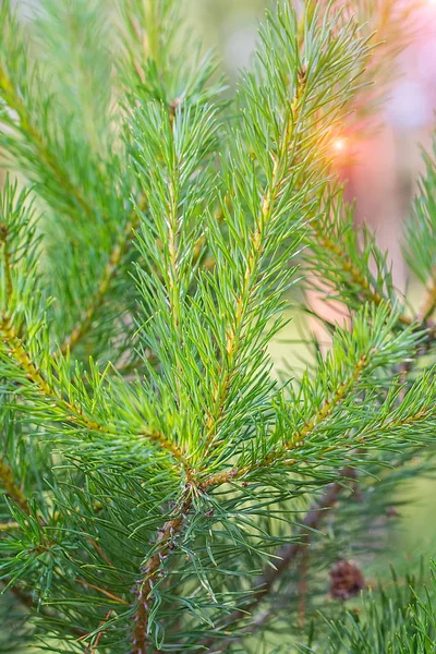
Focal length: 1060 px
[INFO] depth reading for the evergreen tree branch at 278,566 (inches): 41
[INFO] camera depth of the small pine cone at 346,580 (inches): 43
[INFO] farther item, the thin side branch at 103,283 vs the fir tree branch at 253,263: thin side branch
